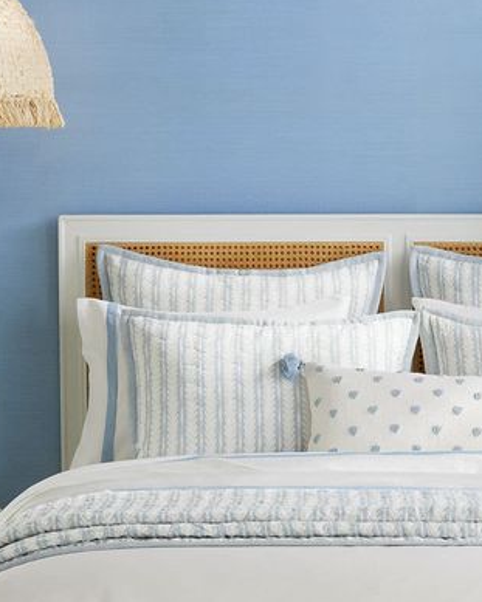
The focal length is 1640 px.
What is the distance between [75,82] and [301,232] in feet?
2.40

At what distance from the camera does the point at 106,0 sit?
4.42m

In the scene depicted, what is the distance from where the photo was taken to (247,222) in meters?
4.36

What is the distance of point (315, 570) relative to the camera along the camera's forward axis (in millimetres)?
2716

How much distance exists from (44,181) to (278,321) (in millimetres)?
811

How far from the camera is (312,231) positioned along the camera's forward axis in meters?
4.35

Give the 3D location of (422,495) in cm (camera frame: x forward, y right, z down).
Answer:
(288, 32, 35)

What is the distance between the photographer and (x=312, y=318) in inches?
161

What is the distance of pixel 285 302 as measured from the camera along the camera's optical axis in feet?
13.7

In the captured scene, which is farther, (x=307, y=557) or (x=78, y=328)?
(x=78, y=328)

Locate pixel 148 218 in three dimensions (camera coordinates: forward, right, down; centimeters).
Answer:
(437, -25, -22)

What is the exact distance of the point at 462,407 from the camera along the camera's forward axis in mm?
3700

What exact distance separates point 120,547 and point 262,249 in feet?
5.47

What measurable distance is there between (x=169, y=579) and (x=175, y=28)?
2061 mm

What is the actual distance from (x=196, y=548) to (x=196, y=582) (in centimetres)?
7

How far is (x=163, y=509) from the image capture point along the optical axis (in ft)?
9.35

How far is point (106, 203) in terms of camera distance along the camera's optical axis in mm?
4426

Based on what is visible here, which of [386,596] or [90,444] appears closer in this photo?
[386,596]

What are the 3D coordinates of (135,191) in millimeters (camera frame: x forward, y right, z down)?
(4427, -283, -296)

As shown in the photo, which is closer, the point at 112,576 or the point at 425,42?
the point at 112,576

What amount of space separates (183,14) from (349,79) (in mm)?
477
